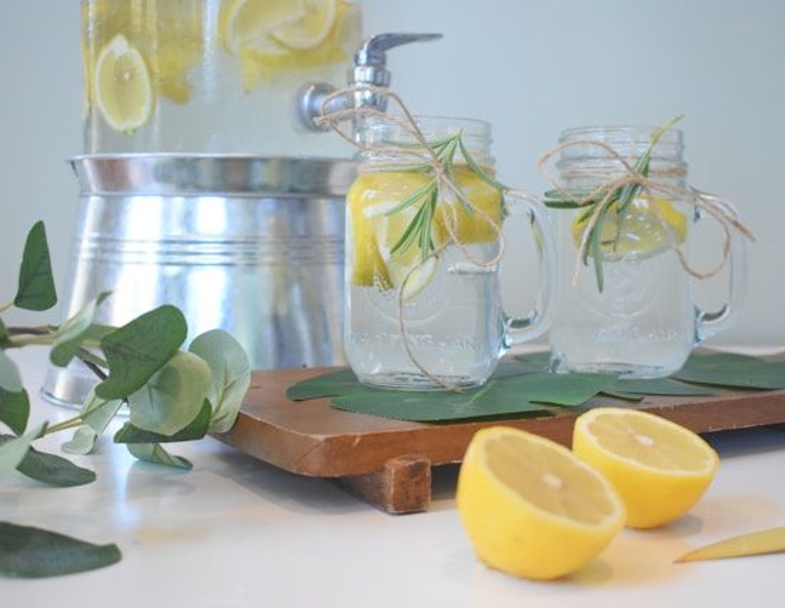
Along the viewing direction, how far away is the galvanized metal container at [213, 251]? 102 cm.
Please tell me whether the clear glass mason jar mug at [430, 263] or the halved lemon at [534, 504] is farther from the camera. The clear glass mason jar mug.
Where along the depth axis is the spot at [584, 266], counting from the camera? 99 cm.
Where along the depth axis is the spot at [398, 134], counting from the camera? 91 cm.
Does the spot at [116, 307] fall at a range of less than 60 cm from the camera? No.
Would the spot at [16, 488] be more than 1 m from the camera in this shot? No.
